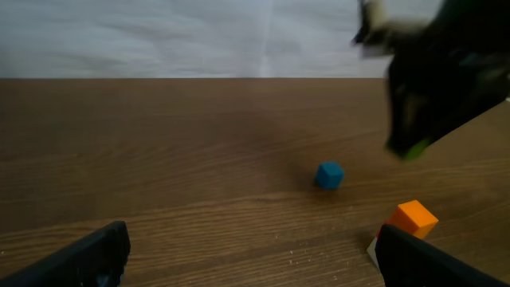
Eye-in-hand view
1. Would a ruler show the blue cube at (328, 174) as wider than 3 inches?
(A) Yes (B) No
(B) No
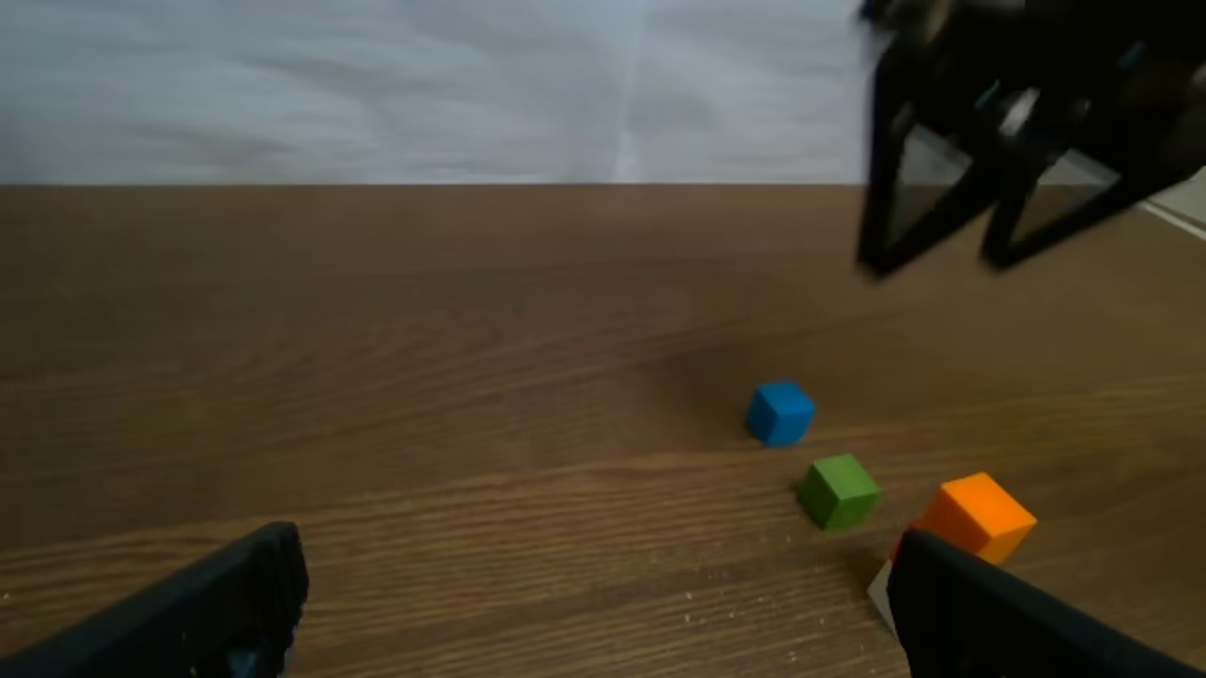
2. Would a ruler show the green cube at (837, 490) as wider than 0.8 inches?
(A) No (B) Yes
(B) Yes
